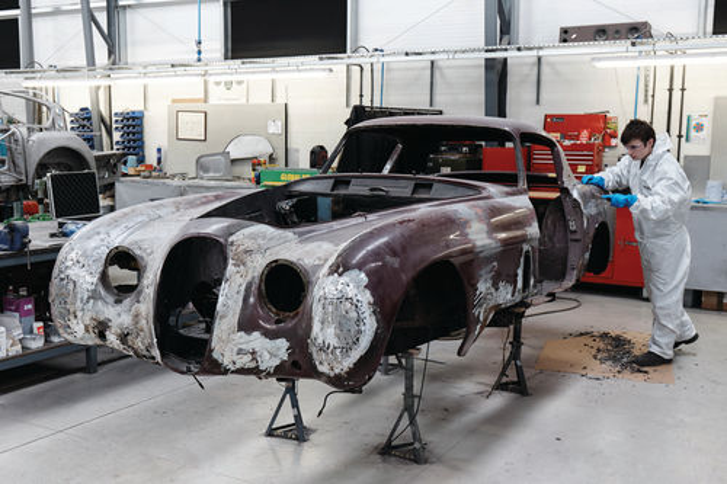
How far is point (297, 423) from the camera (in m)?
3.73
